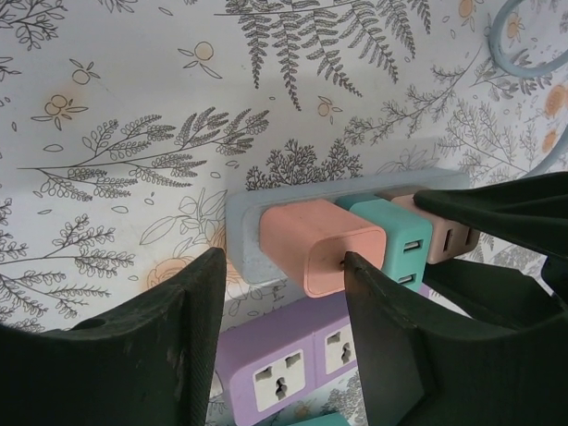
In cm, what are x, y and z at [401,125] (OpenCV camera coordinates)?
(7.7, -5.8, 23.9)

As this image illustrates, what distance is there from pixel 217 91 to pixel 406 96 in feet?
0.42

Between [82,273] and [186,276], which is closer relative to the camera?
[186,276]

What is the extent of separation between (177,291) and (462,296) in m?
0.14

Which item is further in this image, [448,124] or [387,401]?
[448,124]

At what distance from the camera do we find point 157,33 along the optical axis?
5.92 inches

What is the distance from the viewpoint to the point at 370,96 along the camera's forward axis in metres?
0.22

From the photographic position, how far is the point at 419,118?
246mm

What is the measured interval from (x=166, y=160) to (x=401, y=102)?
0.499ft

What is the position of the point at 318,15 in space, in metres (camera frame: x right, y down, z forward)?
(0.018, -0.102, 0.184)

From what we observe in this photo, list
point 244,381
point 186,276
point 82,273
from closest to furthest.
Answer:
point 186,276
point 82,273
point 244,381

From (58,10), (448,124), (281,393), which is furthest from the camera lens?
(448,124)

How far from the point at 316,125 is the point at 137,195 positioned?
10.4 cm

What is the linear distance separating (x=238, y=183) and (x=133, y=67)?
7.3 centimetres

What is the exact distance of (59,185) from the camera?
150 mm

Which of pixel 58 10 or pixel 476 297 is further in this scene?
pixel 476 297

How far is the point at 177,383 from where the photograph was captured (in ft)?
0.28

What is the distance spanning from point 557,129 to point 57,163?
0.41 meters

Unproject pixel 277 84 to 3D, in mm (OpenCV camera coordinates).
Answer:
(-3, -66, 185)

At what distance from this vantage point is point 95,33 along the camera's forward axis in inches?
5.49

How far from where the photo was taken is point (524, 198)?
18.0 centimetres

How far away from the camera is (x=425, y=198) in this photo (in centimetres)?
18.3

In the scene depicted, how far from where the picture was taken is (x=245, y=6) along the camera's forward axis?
0.17 m
